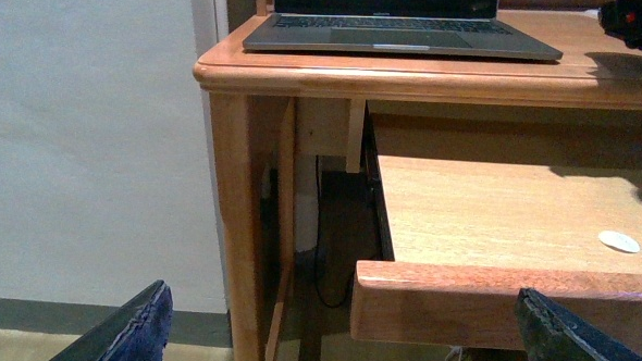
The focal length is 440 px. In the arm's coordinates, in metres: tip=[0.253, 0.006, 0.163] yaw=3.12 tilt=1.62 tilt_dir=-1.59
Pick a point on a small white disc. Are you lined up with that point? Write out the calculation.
Small white disc: at (617, 240)
Spot straight below the gripper: below the picture
Error right in the picture: about 0.207 m
Error up in the picture: about 0.172 m
Picture right, in the arm's axes = (cos(yaw), sin(yaw)) = (cos(3.12), sin(3.12)) = (-1.000, 0.022)
Picture up, in the arm's axes = (-sin(yaw), cos(yaw)) = (-0.022, -1.000)
Move = error right * picture right + error up * picture up = 0.207 * (-1.000, 0.022) + 0.172 * (-0.022, -1.000) = (-0.211, -0.167) m
Goal = tip + move = (0.253, 0.006) + (-0.211, -0.167) = (0.042, -0.161) m
Length of the move = sqrt((-0.211)^2 + (-0.167)^2) = 0.269 m
Lined up (within 0.02 m)? 0.269 >= 0.02, so no
